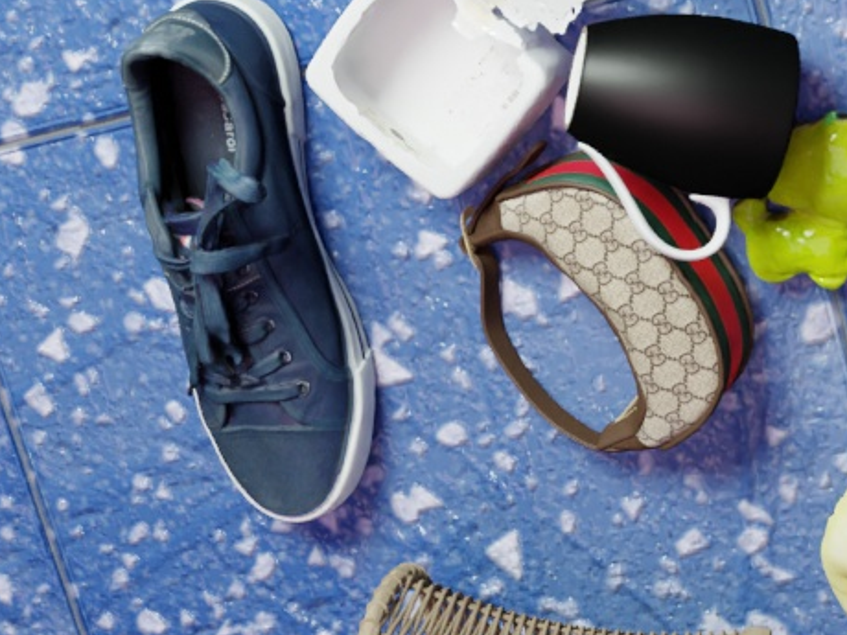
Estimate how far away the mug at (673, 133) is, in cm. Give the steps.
Endpoints: (681, 14), (681, 262)
True size ≈ 11.9 cm
Size in pixels = 262 − 14 = 248 px
Focal length ≈ 1690 px
Distance = focal length × true size / size in pixels = 1690 × 11.9 / 248 = 81.1 cm
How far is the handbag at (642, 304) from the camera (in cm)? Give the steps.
Endpoints: (586, 155), (586, 446)
True size ≈ 15.1 cm
Size in pixels = 446 − 155 = 291 px
Distance = focal length × true size / size in pixels = 1690 × 15.1 / 291 = 87.7 cm
